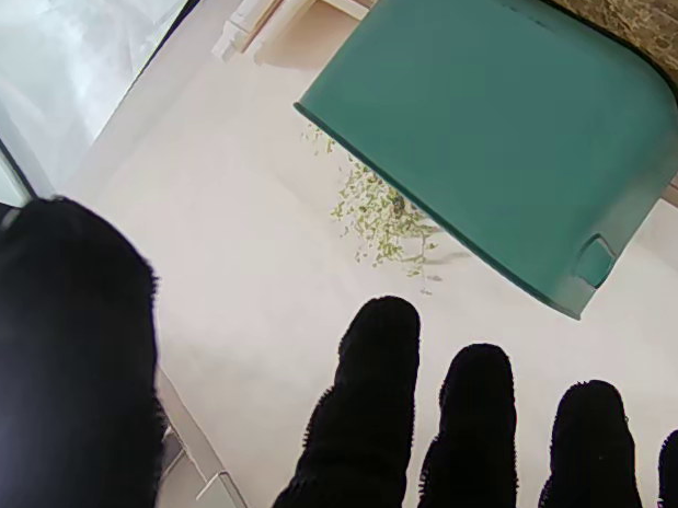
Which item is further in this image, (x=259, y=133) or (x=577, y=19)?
(x=259, y=133)

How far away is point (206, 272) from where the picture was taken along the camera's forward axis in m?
1.010

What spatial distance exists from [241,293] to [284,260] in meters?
0.094

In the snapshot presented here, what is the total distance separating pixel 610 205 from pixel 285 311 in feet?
1.990

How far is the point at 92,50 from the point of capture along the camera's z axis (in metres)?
2.673

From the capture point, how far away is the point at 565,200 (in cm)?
33.7

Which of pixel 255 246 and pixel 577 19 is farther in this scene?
pixel 255 246

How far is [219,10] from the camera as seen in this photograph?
48.30 inches

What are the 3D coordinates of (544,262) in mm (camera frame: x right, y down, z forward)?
(122, 5, 341)

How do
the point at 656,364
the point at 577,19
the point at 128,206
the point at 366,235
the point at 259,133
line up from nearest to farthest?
the point at 577,19
the point at 656,364
the point at 366,235
the point at 259,133
the point at 128,206

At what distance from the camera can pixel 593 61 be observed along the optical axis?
33.5 cm

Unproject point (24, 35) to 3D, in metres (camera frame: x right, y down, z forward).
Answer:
(-1.430, -1.001, 3.058)

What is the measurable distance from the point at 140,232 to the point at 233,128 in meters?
0.262

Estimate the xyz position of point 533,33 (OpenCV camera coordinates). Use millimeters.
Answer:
(119, -133, 358)

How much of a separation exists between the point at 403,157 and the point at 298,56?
0.703 metres

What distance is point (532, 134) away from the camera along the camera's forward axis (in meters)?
0.346

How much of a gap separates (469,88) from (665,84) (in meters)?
0.115

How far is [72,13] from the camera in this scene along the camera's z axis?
2.848 metres

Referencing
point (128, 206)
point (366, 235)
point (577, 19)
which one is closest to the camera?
point (577, 19)

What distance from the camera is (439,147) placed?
1.226 ft

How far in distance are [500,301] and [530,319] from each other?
44 millimetres

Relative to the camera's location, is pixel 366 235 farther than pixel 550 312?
Yes

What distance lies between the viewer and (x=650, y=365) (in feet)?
1.873
